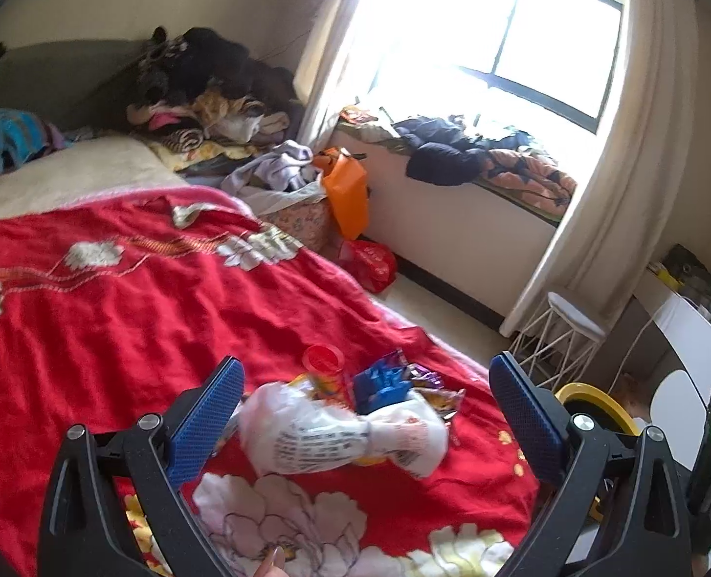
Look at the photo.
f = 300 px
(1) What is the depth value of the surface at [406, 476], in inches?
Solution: 8.6 inches
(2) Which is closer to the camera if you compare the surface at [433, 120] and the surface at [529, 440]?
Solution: the surface at [529, 440]
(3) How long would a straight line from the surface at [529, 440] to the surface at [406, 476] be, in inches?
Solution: 7.2 inches
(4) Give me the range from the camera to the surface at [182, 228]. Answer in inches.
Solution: 18.0 inches
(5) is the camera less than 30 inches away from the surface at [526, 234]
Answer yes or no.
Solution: no
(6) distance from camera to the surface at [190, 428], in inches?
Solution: 2.8 inches
